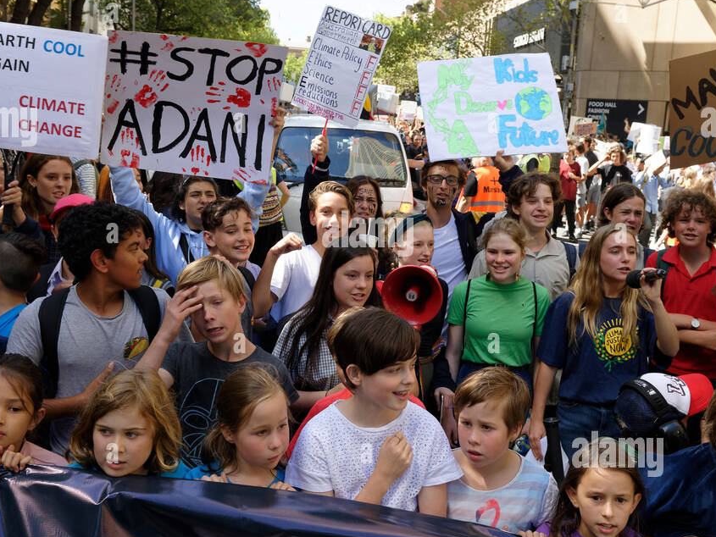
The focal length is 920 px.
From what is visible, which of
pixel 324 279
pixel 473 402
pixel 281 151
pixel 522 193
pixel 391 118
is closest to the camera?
pixel 473 402

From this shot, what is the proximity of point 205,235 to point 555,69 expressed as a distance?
38626 mm

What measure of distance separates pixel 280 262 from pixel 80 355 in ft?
5.22

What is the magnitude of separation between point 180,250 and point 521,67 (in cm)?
289

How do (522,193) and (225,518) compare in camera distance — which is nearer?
(225,518)

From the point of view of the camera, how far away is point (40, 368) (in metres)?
3.47

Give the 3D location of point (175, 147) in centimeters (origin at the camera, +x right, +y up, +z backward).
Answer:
(-106, 70, -539)

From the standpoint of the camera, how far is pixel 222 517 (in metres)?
2.60

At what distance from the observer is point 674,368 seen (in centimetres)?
461

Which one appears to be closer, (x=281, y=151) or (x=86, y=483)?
(x=86, y=483)

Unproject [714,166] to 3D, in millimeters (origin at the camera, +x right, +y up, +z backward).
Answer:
(6151, 1760, -15859)

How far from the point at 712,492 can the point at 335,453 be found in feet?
3.97

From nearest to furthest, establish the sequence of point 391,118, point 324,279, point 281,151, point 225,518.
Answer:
point 225,518
point 324,279
point 281,151
point 391,118

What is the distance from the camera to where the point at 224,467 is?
120 inches

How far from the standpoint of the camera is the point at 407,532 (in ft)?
8.68

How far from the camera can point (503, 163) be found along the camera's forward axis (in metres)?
6.78

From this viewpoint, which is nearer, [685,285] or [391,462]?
[391,462]

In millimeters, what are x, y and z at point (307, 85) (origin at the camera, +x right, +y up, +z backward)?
(-390, 1402, -7102)

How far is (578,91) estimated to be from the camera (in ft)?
126

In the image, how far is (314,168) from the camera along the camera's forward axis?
7.40 metres

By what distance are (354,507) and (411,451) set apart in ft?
1.22

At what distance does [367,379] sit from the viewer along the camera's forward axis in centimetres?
317

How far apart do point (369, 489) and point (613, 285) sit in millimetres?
1902
